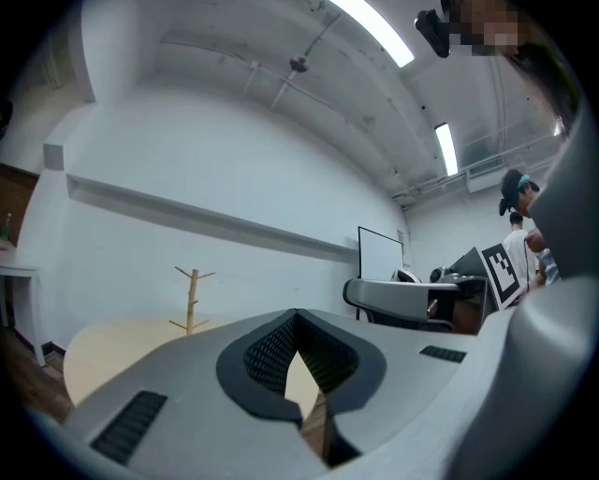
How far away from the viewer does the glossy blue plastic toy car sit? not in view
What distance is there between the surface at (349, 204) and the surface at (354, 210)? 0.11 m
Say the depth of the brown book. brown book not found
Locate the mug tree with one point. (192, 298)
